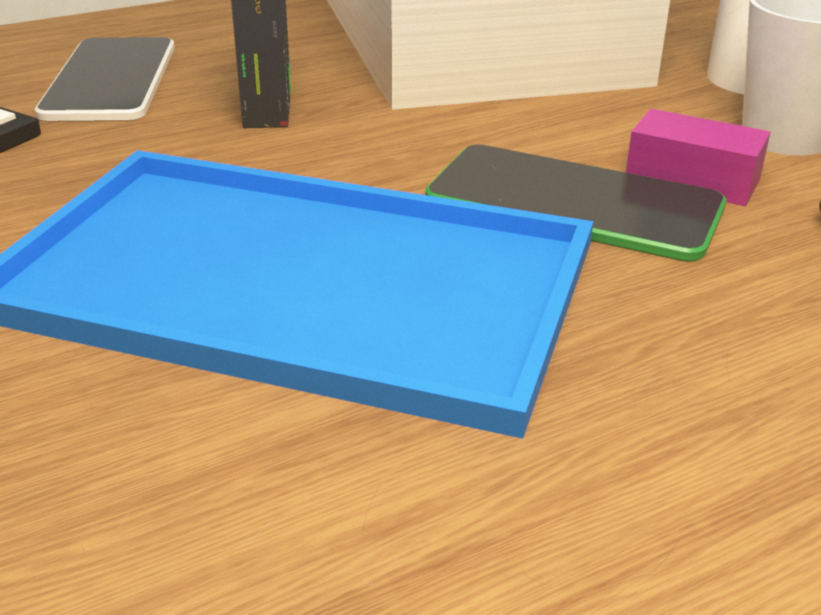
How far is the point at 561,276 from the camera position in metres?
0.48

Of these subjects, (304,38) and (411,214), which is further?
(304,38)

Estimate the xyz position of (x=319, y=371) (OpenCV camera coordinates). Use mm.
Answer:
(-38, 27, 419)

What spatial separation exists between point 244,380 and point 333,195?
16.3 cm

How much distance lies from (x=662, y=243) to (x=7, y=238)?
35.0 centimetres

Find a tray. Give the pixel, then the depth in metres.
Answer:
[306, 286], 0.493 metres

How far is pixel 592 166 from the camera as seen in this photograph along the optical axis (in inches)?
23.55

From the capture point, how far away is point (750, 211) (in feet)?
1.87

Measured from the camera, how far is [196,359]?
0.44m

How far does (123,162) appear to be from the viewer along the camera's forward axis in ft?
1.91

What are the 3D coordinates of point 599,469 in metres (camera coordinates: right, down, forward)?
(0.074, 0.064, 0.389)

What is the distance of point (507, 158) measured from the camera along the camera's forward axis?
0.61m

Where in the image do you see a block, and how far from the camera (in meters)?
[698, 153], 0.571 meters

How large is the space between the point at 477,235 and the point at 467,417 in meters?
0.16

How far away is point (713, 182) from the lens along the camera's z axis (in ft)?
1.89

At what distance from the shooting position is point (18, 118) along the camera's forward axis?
0.64 m

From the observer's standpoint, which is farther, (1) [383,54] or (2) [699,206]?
(1) [383,54]

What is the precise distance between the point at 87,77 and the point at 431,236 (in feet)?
1.07

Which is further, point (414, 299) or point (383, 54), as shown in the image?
point (383, 54)
